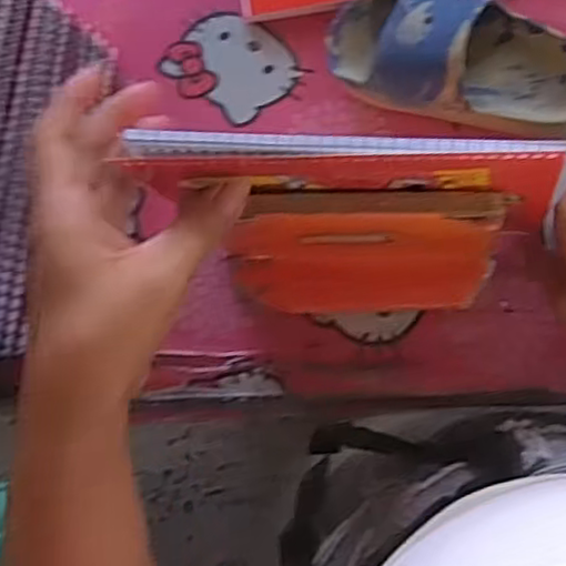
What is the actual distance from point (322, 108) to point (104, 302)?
0.742 feet

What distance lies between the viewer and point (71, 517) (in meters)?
0.325

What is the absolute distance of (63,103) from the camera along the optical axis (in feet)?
1.092

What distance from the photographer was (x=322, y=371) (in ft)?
1.492

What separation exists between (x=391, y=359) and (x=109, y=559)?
0.182 meters

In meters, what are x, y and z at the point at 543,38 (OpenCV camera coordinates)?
(0.168, -0.158, 0.440)

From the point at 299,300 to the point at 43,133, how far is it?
0.188 m

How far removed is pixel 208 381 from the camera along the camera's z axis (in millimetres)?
468

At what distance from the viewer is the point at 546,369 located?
0.424 metres

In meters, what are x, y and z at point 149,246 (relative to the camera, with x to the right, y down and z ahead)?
(-0.053, -0.017, 0.326)

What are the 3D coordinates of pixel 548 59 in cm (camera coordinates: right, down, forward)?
(17.1, -14.3, 43.9)

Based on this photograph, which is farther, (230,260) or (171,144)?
(230,260)

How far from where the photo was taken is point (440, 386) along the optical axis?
17.41 inches

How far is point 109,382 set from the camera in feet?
1.044

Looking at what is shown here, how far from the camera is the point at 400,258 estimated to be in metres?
0.452

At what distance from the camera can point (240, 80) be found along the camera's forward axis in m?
0.496

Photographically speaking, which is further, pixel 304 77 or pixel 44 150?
pixel 304 77

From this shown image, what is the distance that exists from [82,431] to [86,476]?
2.0cm

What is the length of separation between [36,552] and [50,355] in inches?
2.99

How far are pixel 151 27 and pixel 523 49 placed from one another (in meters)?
0.256
